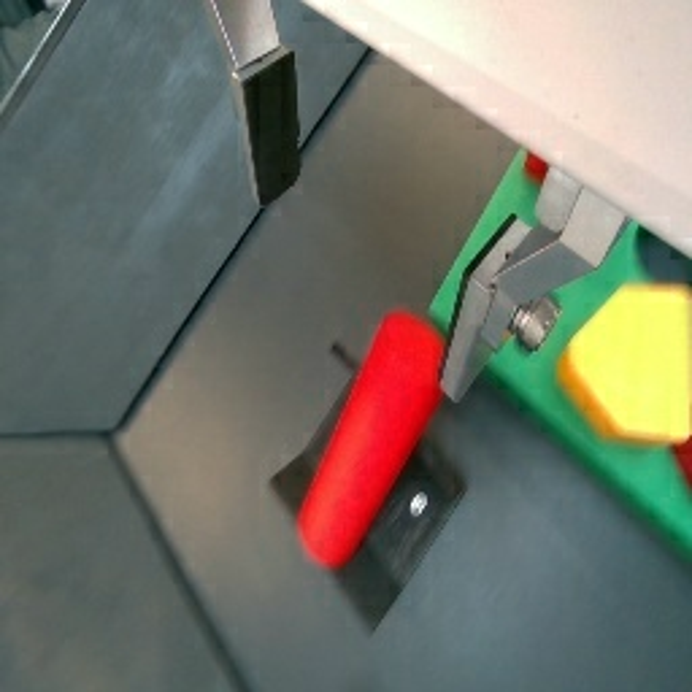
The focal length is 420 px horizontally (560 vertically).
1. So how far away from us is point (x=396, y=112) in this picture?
417 mm.
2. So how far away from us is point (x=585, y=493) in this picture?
312 mm.
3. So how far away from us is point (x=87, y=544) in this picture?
389 mm.
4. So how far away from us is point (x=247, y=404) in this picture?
411 mm.
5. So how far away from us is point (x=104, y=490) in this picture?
420 mm.
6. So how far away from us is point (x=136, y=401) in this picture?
452 mm.
